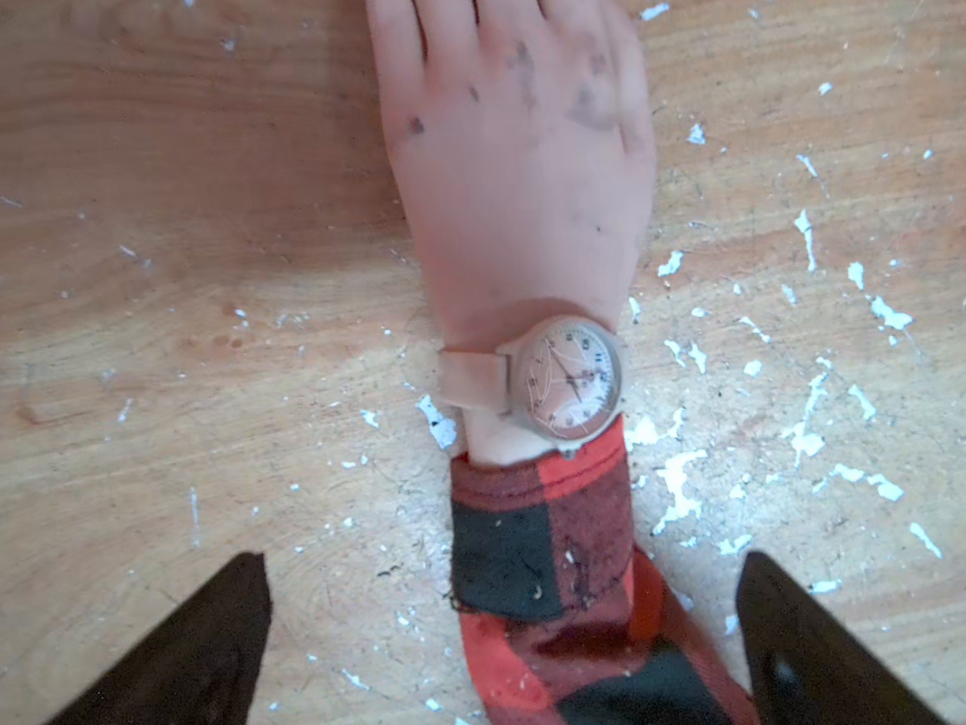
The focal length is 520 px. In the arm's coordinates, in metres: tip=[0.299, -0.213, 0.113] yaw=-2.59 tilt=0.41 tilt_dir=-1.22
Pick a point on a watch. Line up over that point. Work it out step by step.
Watch: at (547, 382)
Spot straight below the gripper: (482, 461)
Error right in the image ≈ 0.017 m
Error up in the image ≈ 0.024 m
Image right, in the arm's axes = (cos(yaw), sin(yaw)) = (cos(-2.59), sin(-2.59)) = (-0.852, -0.524)
Image up, in the arm's axes = (-sin(yaw), cos(yaw)) = (0.524, -0.852)
Move = error right × image right + error up × image up = 0.017 × (-0.852, -0.524) + 0.024 × (0.524, -0.852) = (-0.002, -0.029) m
Target = tip + move = (0.299, -0.213) + (-0.002, -0.029) = (0.297, -0.242) m
Distance to move = √((-0.002)² + (-0.029)²) = 0.029 m
Lined up already (within 0.02 m)? 0.029 ≥ 0.02, so no
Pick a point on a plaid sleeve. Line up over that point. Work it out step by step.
Plaid sleeve: at (599, 673)
Spot straight below the gripper: (482, 461)
Error right in the image ≈ 0.032 m
Error up in the image ≈ -0.054 m
Image right, in the arm's axes = (cos(yaw), sin(yaw)) = (cos(-2.59), sin(-2.59)) = (-0.852, -0.524)
Image up, in the arm's axes = (-sin(yaw), cos(yaw)) = (0.524, -0.852)
Move = error right × image right + error up × image up = 0.032 × (-0.852, -0.524) + (-0.054) × (0.524, -0.852) = (-0.056, 0.029) m
Target = tip + move = (0.299, -0.213) + (-0.056, 0.029) = (0.243, -0.184) m
Distance to move = √((-0.056)² + 0.029²) = 0.063 m
Lined up already (within 0.02 m)? 0.063 ≥ 0.02, so no
